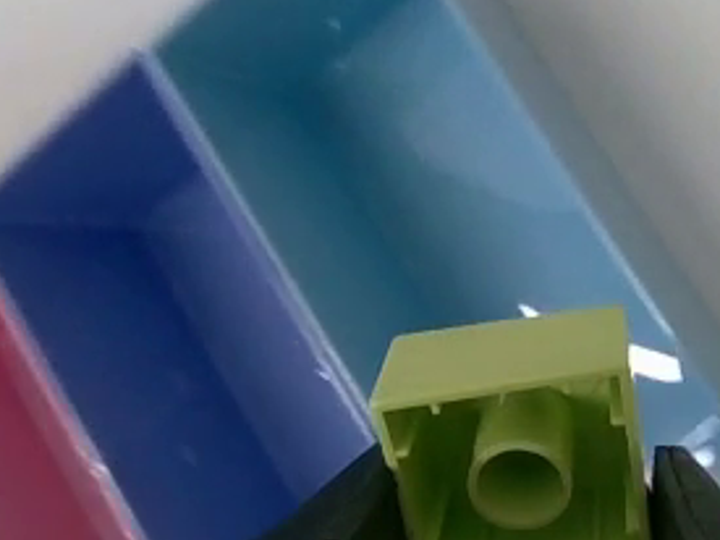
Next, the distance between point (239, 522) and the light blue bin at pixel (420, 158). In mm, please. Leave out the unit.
122

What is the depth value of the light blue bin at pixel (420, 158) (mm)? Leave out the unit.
320

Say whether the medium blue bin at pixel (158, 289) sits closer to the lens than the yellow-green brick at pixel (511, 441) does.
No

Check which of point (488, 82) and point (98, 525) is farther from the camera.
point (98, 525)

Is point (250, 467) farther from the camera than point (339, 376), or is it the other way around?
point (250, 467)

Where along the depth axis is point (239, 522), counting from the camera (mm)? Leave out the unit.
315

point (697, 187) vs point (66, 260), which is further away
point (66, 260)

